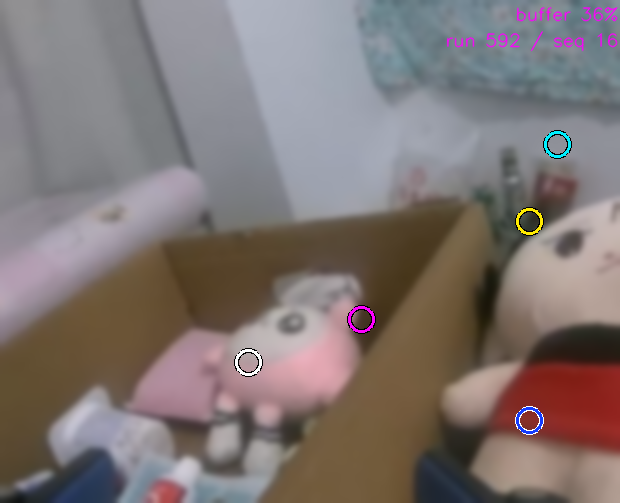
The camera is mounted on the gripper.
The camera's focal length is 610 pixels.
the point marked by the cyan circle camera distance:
72.2 in
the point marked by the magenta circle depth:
19.0 in
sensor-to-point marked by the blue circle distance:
9.8 in
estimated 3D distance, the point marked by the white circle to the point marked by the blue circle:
8.5 in
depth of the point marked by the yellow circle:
73.0 in
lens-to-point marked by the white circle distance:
16.3 in
